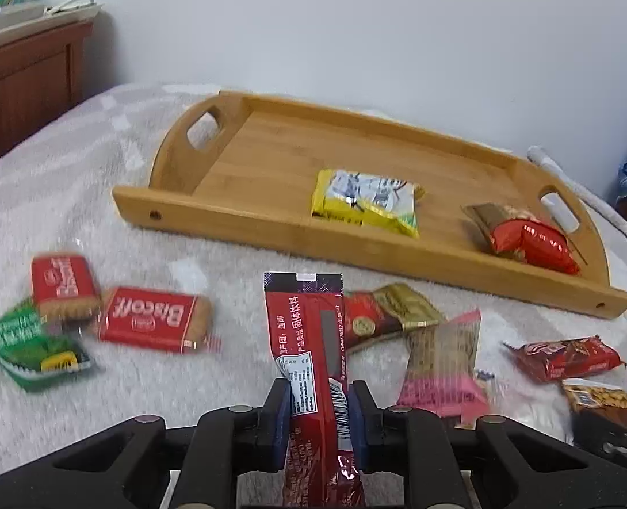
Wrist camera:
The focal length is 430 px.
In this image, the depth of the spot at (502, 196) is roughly 39.6 cm.
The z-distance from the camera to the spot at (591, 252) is 30.0 cm.
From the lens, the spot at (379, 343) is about 22.8 cm away.
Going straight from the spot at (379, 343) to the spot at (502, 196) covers 25.0 cm.
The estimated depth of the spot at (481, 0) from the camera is 53.8 cm.
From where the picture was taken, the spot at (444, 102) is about 64.3 cm away.
